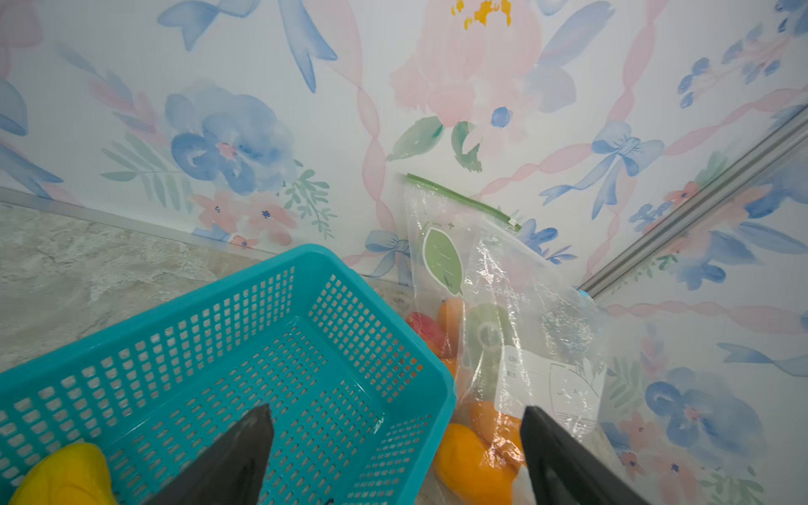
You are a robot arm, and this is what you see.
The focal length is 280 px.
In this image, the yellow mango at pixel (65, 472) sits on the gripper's left.
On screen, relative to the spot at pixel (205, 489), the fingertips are higher.
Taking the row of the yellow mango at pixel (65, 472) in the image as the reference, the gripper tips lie above it.
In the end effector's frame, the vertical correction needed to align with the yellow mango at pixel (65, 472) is 0.134 metres down.
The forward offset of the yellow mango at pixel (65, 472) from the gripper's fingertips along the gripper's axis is 0.054 metres.
